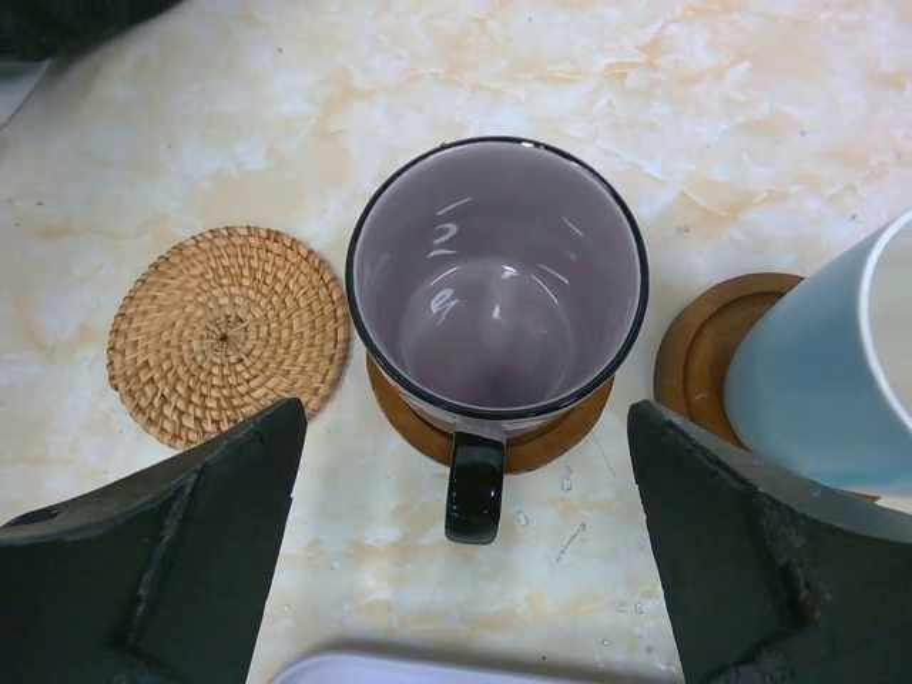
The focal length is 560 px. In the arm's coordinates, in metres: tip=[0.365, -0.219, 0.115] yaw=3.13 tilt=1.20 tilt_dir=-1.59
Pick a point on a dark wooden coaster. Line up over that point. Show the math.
Dark wooden coaster: pixel (533, 449)
Where the gripper would land: (466, 414)
Offset right in the image ~ 0.029 m
Offset up in the image ~ 0.003 m
Image right, in the arm's axes = (cos(yaw), sin(yaw)) = (cos(3.13), sin(3.13)) = (-1.000, 0.012)
Image up, in the arm's axes = (-sin(yaw), cos(yaw)) = (-0.012, -1.000)
Move = offset right * image right + offset up * image up = 0.029 * (-1.000, 0.012) + 0.003 * (-0.012, -1.000) = (-0.029, -0.003) m
Target = tip + move = (0.365, -0.219) + (-0.029, -0.003) = (0.336, -0.222) m
Distance to move = sqrt((-0.029)**2 + (-0.003)**2) = 0.029 m
Lined up before moving (within 0.02 m)? 0.029 >= 0.02, so no
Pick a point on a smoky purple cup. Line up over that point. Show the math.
Smoky purple cup: pixel (499, 271)
Where the gripper would land: (466, 414)
Offset right in the image ~ 0.015 m
Offset up in the image ~ 0.077 m
Image right, in the arm's axes = (cos(yaw), sin(yaw)) = (cos(3.13), sin(3.13)) = (-1.000, 0.012)
Image up, in the arm's axes = (-sin(yaw), cos(yaw)) = (-0.012, -1.000)
Move = offset right * image right + offset up * image up = 0.015 * (-1.000, 0.012) + 0.077 * (-0.012, -1.000) = (-0.016, -0.077) m
Target = tip + move = (0.365, -0.219) + (-0.016, -0.077) = (0.349, -0.296) m
Distance to move = sqrt((-0.016)**2 + (-0.077)**2) = 0.079 m
Lined up before moving (within 0.02 m)? 0.079 >= 0.02, so no
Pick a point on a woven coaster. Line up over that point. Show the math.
Woven coaster: pixel (232, 327)
Where the gripper would land: (466, 414)
Offset right in the image ~ -0.104 m
Offset up in the image ~ 0.057 m
Image right, in the arm's axes = (cos(yaw), sin(yaw)) = (cos(3.13), sin(3.13)) = (-1.000, 0.012)
Image up, in the arm's axes = (-sin(yaw), cos(yaw)) = (-0.012, -1.000)
Move = offset right * image right + offset up * image up = -0.104 * (-1.000, 0.012) + 0.057 * (-0.012, -1.000) = (0.103, -0.058) m
Target = tip + move = (0.365, -0.219) + (0.103, -0.058) = (0.468, -0.277) m
Distance to move = sqrt(0.103**2 + (-0.058)**2) = 0.118 m
Lined up before moving (within 0.02 m)? 0.118 >= 0.02, so no
